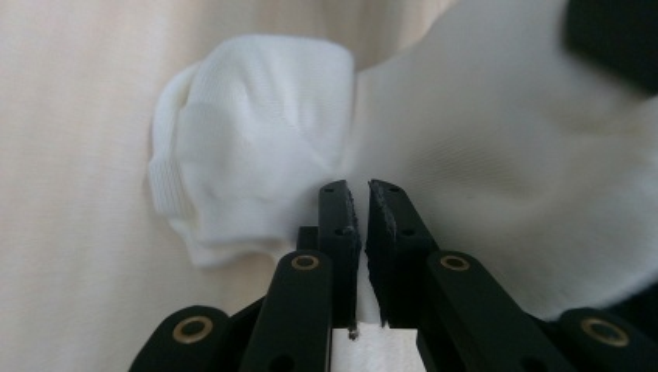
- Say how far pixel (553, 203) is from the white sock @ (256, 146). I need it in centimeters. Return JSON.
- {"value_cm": 7.7}
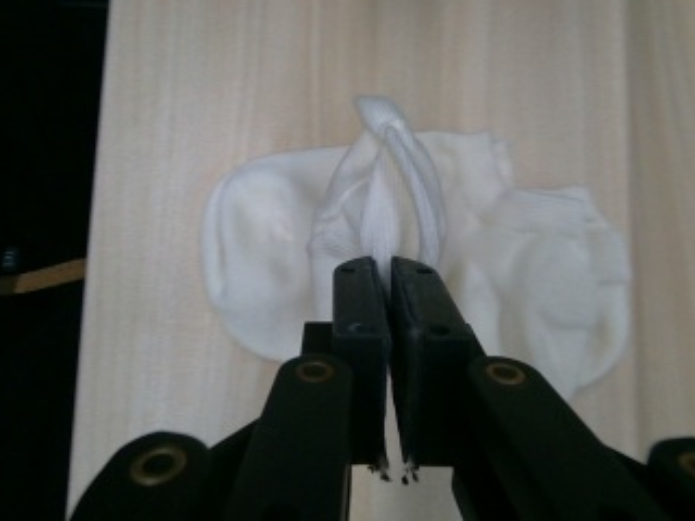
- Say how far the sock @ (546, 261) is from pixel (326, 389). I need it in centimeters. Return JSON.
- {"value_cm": 13.8}
